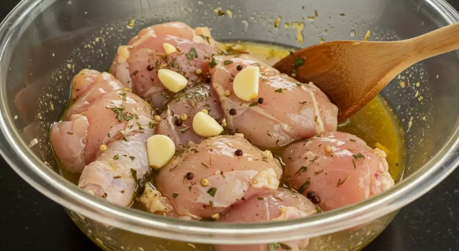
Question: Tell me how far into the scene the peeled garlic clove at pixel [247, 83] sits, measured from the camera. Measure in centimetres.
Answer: 51.3 cm.

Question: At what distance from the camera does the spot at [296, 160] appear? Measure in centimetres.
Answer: 49.5 cm.

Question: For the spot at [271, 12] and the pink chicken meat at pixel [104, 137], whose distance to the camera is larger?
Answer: The spot at [271, 12].

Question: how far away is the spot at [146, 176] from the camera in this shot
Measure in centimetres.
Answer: 49.4 cm.

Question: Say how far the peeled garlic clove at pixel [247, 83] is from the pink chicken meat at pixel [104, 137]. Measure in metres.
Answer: 0.117 m.

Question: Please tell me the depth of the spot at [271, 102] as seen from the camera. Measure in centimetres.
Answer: 51.4 cm.

